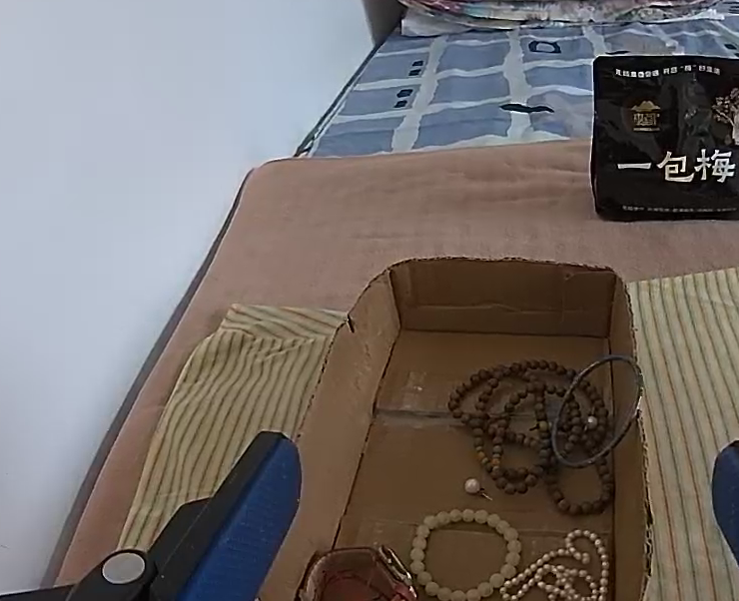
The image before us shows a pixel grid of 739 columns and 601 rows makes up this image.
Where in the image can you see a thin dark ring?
[602, 410]

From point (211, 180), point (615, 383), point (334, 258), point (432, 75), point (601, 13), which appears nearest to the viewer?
point (615, 383)

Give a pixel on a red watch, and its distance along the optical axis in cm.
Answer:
(357, 589), 29.2 cm

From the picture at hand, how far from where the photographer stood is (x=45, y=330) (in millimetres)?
410

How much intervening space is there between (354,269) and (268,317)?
9.4cm

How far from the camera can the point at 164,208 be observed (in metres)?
0.56

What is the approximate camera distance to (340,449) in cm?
36.3

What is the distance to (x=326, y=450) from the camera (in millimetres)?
349

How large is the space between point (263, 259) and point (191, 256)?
79 millimetres

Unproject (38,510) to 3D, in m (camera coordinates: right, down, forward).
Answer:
(-0.245, 0.147, 0.379)

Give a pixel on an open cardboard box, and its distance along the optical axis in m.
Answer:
(337,410), 0.367 m

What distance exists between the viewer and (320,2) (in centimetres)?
93.2

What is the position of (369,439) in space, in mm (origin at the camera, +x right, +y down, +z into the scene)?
(-1, 89, 391)

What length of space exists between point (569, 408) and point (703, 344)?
0.12 m

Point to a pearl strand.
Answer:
[565,579]

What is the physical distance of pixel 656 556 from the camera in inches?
11.19

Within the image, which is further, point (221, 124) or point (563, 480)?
point (221, 124)

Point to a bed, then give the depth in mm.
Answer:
(396, 210), 620 mm

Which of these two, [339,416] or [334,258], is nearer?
[339,416]

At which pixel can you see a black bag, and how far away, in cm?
(711,139), 47.4 cm

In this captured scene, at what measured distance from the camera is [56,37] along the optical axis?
40.2 centimetres

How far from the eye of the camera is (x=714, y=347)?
0.38 metres

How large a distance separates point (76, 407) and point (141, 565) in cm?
40.5
